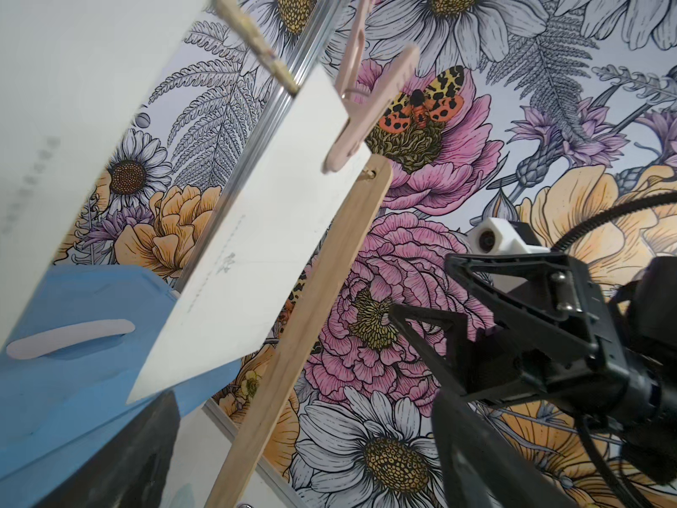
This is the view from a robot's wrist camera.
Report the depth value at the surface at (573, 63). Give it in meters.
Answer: about 0.469 meters
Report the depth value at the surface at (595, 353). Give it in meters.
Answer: about 0.180 meters
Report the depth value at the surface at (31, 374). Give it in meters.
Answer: about 0.210 meters
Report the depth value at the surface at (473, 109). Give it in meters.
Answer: about 0.502 meters
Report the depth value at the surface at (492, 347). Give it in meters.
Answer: about 0.253 meters
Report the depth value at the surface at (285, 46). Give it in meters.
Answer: about 0.530 meters
